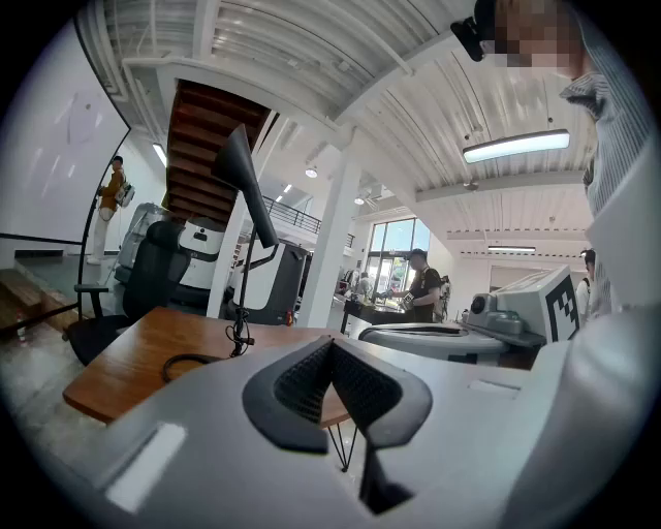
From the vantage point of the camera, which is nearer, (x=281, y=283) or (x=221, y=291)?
(x=221, y=291)

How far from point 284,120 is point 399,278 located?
715.8cm

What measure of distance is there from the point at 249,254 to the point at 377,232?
8.463 metres

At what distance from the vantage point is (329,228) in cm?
146.0

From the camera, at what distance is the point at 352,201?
158.8 cm

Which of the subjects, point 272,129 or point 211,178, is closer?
point 272,129

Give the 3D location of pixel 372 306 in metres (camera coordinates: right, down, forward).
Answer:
(0.469, 0.476, 1.639)

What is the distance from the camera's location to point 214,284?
1.114 m

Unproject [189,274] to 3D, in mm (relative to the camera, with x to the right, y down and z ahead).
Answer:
(-1627, 132, 1452)

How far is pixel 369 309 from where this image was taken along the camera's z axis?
5.325 feet

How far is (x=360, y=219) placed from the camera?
23.724 feet

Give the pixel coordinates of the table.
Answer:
(129, 356)

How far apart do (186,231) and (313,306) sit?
5.608 ft

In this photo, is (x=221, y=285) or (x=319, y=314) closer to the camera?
(x=221, y=285)

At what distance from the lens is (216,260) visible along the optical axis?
163.9cm

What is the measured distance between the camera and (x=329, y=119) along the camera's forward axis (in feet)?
4.393

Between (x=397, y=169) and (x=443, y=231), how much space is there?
248.8 centimetres

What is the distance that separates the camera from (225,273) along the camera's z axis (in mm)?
1170
